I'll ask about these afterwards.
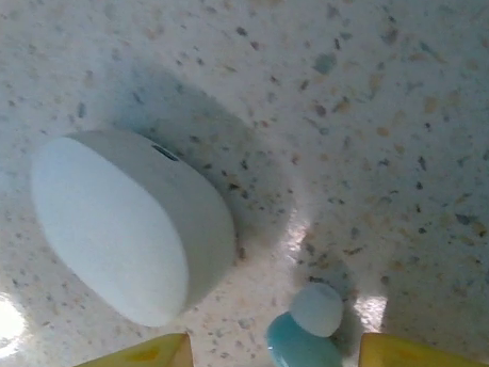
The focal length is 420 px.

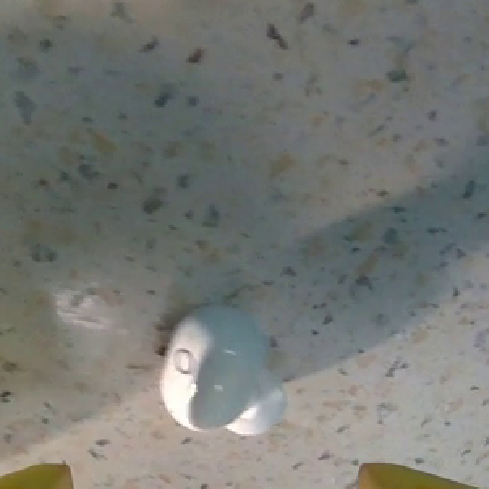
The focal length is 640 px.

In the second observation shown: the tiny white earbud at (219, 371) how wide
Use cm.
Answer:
1.9 cm
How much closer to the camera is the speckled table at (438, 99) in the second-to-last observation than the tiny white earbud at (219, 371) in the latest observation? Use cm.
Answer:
2.2 cm
